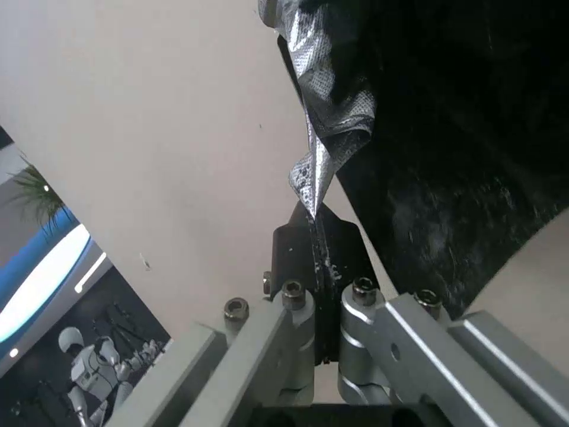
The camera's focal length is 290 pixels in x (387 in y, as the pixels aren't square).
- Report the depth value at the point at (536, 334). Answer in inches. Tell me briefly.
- Roughly 17.2 inches from the viewpoint.
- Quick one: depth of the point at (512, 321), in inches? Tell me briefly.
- I'd say 17.7 inches.
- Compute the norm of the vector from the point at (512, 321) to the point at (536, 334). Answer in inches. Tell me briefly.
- Roughly 1.3 inches.
